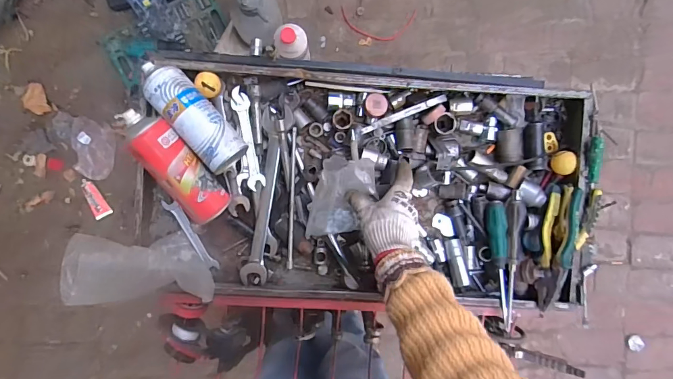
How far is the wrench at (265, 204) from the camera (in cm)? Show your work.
Opposite edges: (282, 104), (256, 285)
Real span parallel to the image plane ≈ 28.8 cm
Span in the image = √((282 - 256)² + (285 - 104)²) = 183 px
Focal length ≈ 400 px
Depth = focal length × real span / span in the image = 400 × 28.8 / 183 = 63.0 cm
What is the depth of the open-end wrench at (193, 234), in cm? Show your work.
Opposite edges: (169, 203), (217, 268)
Real span parallel to the image plane ≈ 13.1 cm
Span in the image = √((217 - 169)² + (268 - 203)²) = 81 px
Depth = focal length × real span / span in the image = 400 × 13.1 / 81 = 64.7 cm
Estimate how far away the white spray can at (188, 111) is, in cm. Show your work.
Opposite edges: (144, 63), (234, 162)
Real span parallel to the image plane ≈ 19.3 cm
Span in the image = √((234 - 144)² + (162 - 63)²) = 134 px
Depth = focal length × real span / span in the image = 400 × 19.3 / 134 = 57.6 cm
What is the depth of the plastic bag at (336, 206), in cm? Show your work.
Opposite edges: (337, 155), (337, 234)
Real span parallel to the image plane ≈ 11.9 cm
Span in the image = 234 - 155 = 79 px
Depth = focal length × real span / span in the image = 400 × 11.9 / 79 = 60.3 cm
